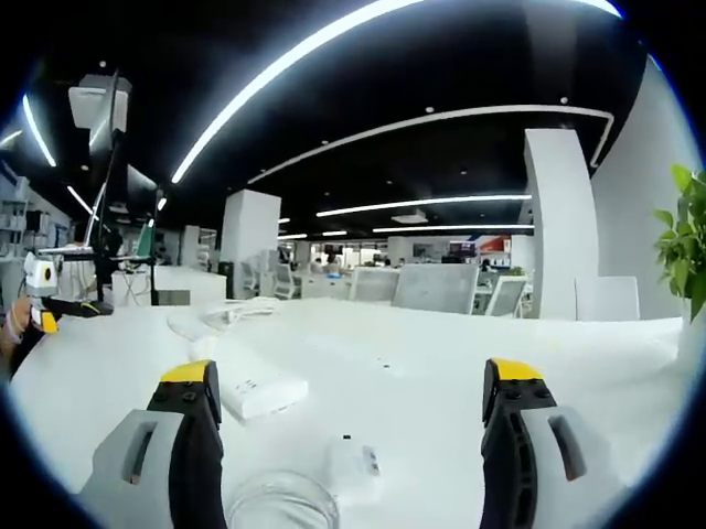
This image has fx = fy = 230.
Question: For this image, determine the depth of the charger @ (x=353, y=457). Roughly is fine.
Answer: 0.1 meters

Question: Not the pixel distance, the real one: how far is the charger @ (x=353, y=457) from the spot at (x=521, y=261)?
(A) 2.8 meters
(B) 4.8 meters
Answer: (B)

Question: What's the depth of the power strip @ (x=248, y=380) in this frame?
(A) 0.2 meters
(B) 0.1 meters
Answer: (A)

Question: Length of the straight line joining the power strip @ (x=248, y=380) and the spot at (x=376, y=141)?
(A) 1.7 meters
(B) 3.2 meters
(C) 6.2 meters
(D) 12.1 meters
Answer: (B)

